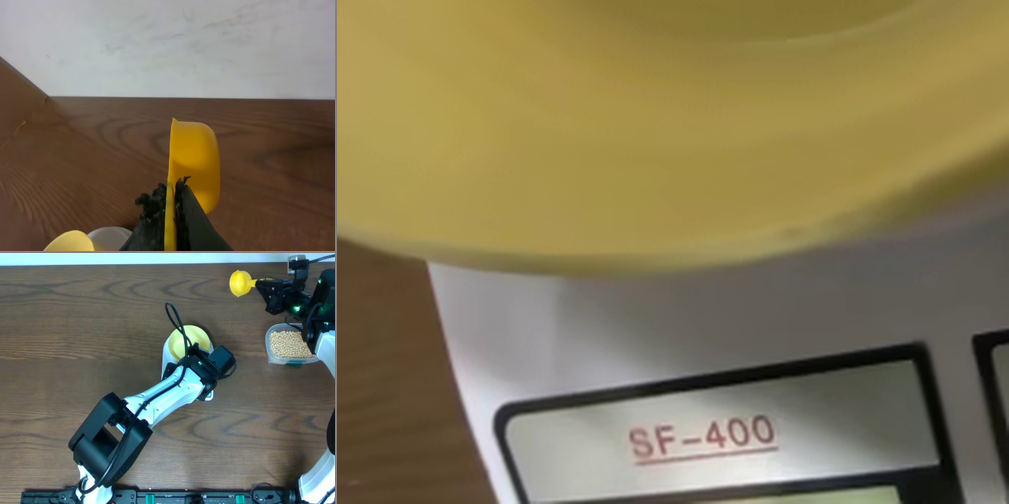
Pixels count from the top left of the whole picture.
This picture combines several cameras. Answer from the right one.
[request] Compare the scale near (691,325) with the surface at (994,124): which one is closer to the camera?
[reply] Looks like the surface at (994,124).
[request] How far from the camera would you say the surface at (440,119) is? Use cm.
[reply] It's about 7.0 centimeters away.
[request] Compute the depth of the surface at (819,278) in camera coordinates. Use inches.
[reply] Roughly 4.3 inches.
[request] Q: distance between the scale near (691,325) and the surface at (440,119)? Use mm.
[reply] Straight line: 55 millimeters.
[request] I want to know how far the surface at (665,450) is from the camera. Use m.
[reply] Estimated at 0.123 meters.
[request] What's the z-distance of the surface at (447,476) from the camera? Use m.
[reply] I'd estimate 0.167 meters.
